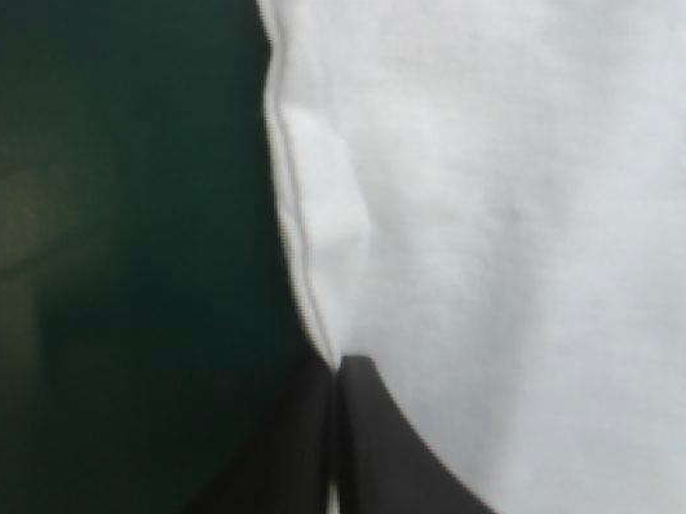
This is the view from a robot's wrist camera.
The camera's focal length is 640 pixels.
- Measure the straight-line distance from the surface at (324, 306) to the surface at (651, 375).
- Measured in 3D, the distance from the surface at (324, 306) to the surface at (651, 375) is 66 mm.
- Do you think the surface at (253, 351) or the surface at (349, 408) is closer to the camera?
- The nearer to the camera, of the surface at (253, 351) and the surface at (349, 408), is the surface at (349, 408).
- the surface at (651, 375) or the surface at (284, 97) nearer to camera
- Checking the surface at (651, 375) against the surface at (284, 97), the one with less depth is the surface at (284, 97).
